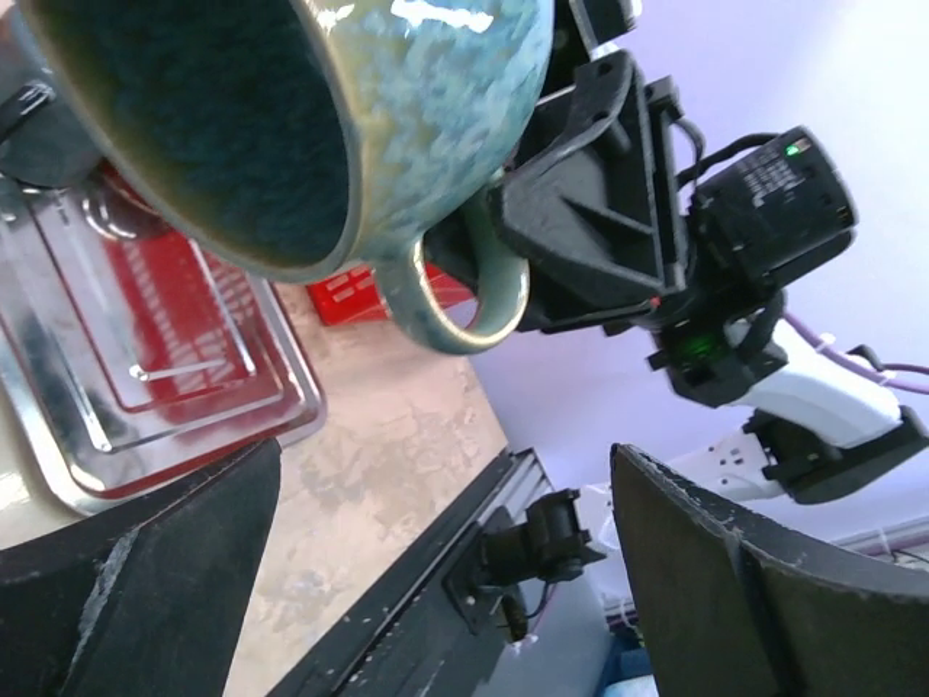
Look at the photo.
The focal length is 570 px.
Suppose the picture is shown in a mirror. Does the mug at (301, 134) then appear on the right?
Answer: Yes.
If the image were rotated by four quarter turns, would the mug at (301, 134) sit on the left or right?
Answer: Left.
